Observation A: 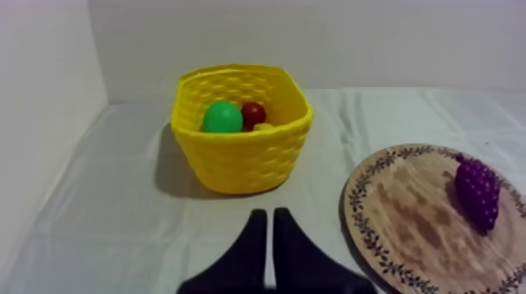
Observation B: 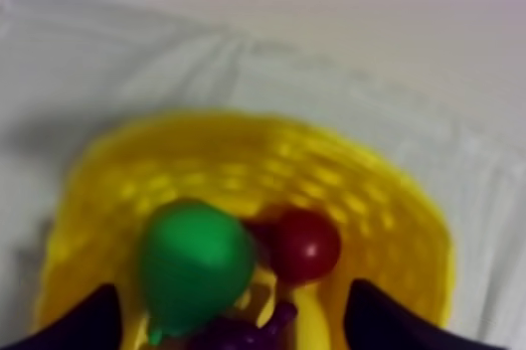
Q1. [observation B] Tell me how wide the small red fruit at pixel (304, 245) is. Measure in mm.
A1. 45mm

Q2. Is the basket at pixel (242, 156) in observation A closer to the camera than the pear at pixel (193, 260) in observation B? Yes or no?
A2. No

